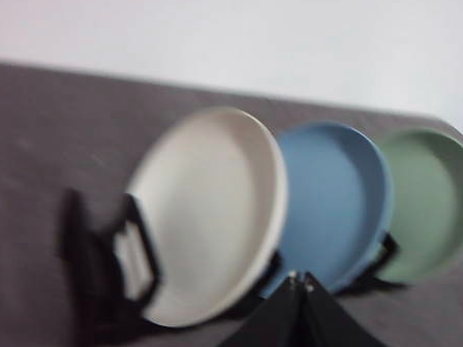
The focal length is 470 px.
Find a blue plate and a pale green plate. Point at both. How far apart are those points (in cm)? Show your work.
Blue plate: at (339, 180), depth ~ 51.3 cm
Pale green plate: at (435, 172), depth ~ 60.0 cm
Gap in the image plane ~ 13.0 cm
Depth gap = 60.0 - 51.3 = 8.7 cm
Distance = sqrt(gap in the image plane**2 + depth gap**2) = sqrt(13.0**2 + 8.7**2) = 15.6 cm
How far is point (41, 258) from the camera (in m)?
0.445
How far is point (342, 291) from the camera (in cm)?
56.2
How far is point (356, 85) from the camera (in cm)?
103.7
